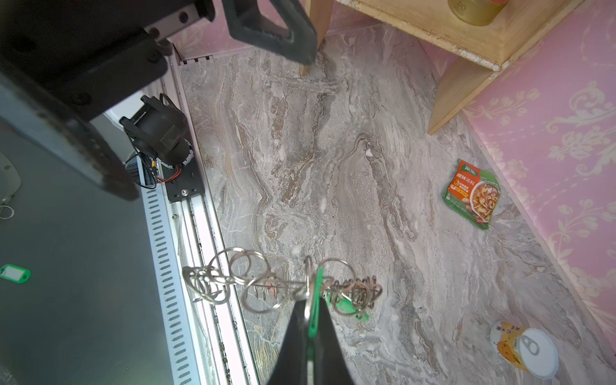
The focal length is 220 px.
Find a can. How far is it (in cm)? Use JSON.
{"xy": [525, 346], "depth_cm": 39.8}
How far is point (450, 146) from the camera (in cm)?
59.3
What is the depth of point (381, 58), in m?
0.66
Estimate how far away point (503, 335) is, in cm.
43.1
